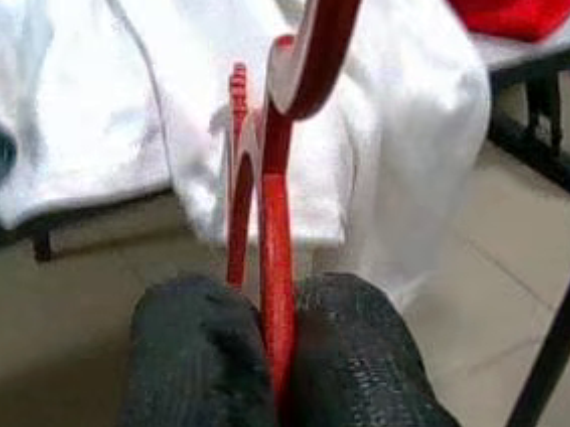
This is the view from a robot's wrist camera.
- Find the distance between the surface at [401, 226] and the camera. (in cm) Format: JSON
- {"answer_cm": 35.9}
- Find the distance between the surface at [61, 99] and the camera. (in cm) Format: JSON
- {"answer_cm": 27.5}
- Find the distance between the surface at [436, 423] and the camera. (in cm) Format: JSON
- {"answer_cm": 6.7}
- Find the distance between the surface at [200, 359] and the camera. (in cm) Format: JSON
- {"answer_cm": 6.9}
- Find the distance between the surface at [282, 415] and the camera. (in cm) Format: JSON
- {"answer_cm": 7.5}
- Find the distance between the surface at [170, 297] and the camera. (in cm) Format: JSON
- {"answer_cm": 8.0}
